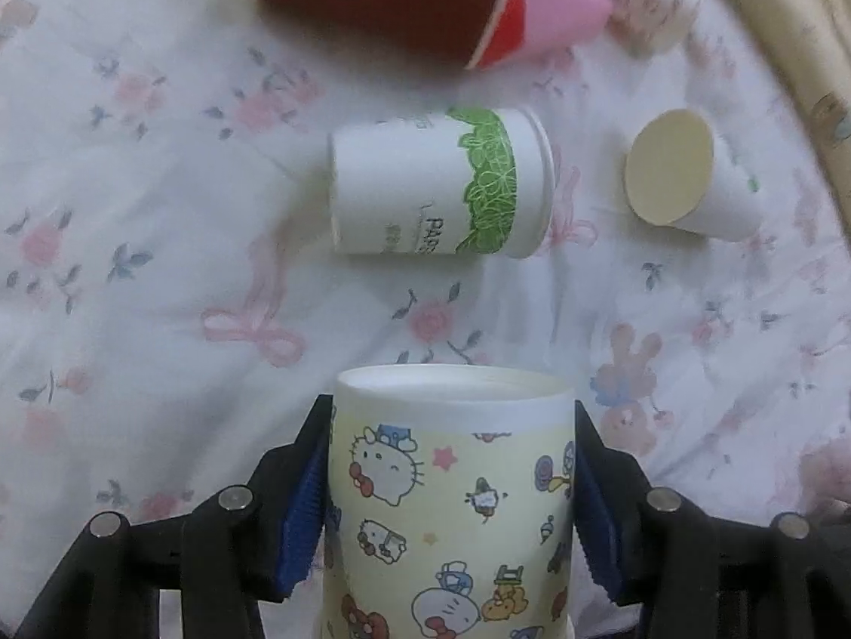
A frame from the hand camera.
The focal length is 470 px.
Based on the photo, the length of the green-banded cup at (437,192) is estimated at 9 cm.
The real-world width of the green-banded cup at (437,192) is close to 6 cm.
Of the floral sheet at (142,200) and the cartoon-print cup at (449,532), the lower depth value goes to the cartoon-print cup.
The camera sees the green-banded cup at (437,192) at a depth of 17 cm.
